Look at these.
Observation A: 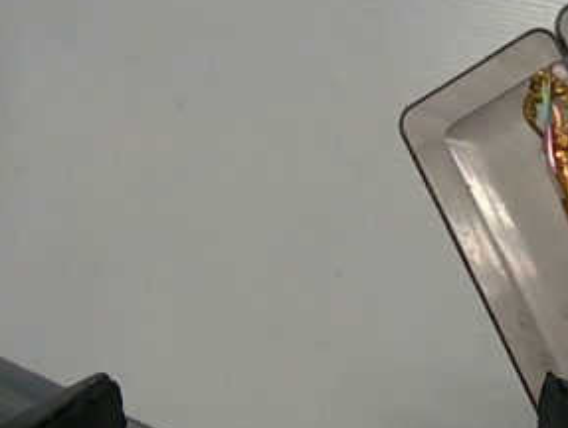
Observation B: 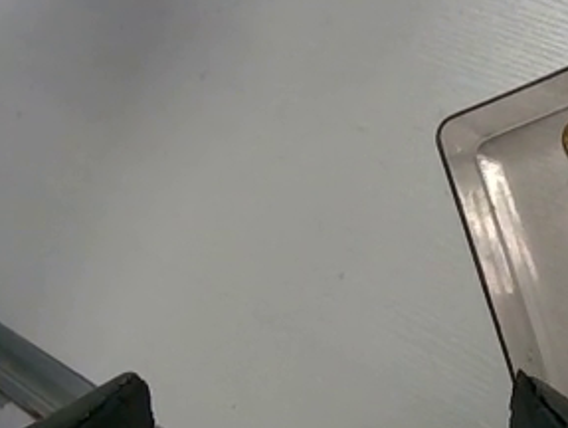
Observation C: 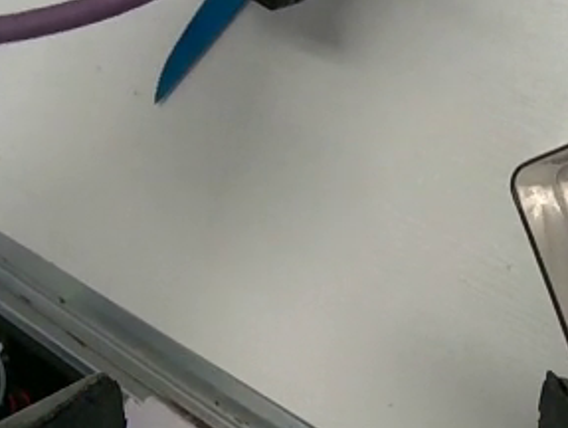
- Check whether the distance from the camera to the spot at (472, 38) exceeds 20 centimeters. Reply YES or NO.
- YES
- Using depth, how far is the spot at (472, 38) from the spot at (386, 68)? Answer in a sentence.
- The direct distance between the spot at (472, 38) and the spot at (386, 68) works out to 5 centimeters.
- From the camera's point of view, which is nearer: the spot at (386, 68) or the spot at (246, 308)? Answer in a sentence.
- Of the spot at (386, 68) and the spot at (246, 308), the lower depth value goes to the spot at (386, 68).
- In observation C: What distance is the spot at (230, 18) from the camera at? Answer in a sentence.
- Seen from the camera, the spot at (230, 18) lies at a depth of 45 centimeters.
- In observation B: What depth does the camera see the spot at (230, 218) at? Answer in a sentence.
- The spot at (230, 218) is at a depth of 45 centimeters.
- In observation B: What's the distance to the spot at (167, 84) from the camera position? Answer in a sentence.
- The spot at (167, 84) appears at a camera distance of 48 centimeters.
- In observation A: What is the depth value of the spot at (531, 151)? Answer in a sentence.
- The spot at (531, 151) appears at a camera distance of 38 centimeters.
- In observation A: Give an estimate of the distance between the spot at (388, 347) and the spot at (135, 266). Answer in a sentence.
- The direct distance between the spot at (388, 347) and the spot at (135, 266) works out to 18 centimeters.
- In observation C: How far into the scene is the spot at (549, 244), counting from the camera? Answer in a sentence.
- The camera is separated from the spot at (549, 244) by 36 centimeters.
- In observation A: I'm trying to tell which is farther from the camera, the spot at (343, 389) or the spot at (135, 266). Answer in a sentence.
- Comparing how far the spot at (343, 389) and the spot at (135, 266) are from the camera, the farther is the spot at (135, 266).
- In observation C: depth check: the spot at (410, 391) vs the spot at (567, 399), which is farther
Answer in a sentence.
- Measured from the camera, the farther of the spot at (410, 391) and the spot at (567, 399) is the spot at (410, 391).
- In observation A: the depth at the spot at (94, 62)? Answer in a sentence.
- The distance between the lens and the spot at (94, 62) is 53 centimeters.
